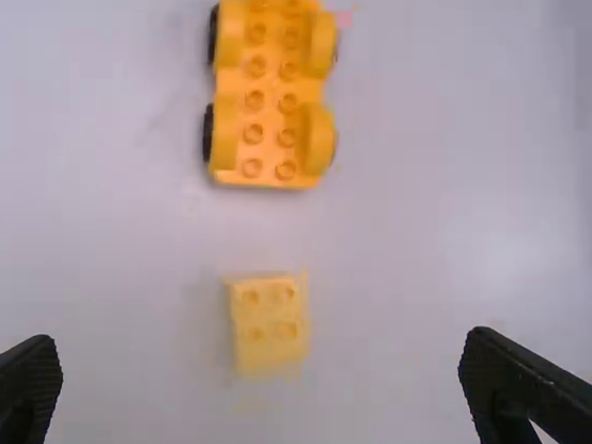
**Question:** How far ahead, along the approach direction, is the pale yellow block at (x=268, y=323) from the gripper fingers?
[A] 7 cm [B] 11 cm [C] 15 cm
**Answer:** A

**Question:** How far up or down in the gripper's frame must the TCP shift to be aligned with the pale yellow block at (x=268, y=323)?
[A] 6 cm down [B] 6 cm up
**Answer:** A

